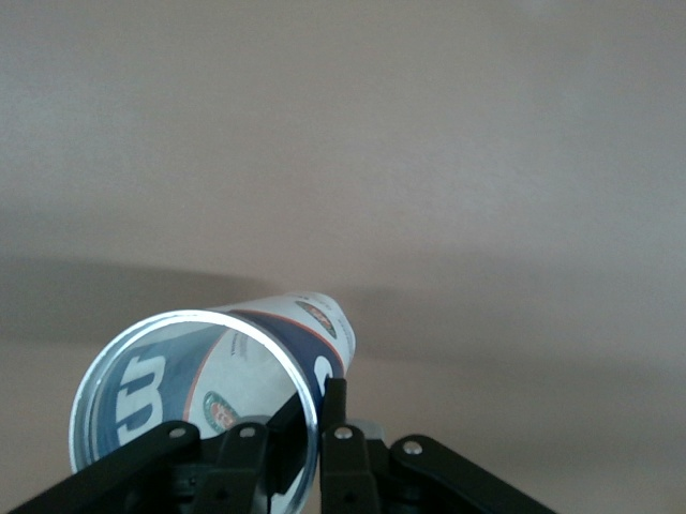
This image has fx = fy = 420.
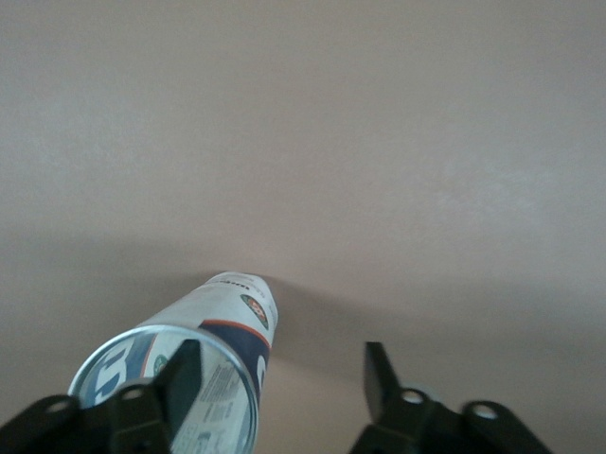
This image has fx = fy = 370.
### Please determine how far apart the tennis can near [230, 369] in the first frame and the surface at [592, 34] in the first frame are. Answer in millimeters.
distance from the tennis can near [230, 369] in the first frame to the surface at [592, 34] in the first frame is roughly 500mm

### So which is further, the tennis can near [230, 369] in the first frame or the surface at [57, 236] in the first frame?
Of the tennis can near [230, 369] in the first frame and the surface at [57, 236] in the first frame, the more remote from the camera is the surface at [57, 236] in the first frame.

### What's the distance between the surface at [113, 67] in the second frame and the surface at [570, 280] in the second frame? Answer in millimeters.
A string stretched from the surface at [113, 67] in the second frame to the surface at [570, 280] in the second frame would measure 486mm.

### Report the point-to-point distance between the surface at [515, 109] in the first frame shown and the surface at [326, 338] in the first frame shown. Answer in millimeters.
The straight-line distance between the surface at [515, 109] in the first frame shown and the surface at [326, 338] in the first frame shown is 370mm.

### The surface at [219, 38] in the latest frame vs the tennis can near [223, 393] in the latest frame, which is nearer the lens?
From the camera's viewpoint, the closer of the surface at [219, 38] in the latest frame and the tennis can near [223, 393] in the latest frame is the tennis can near [223, 393] in the latest frame.

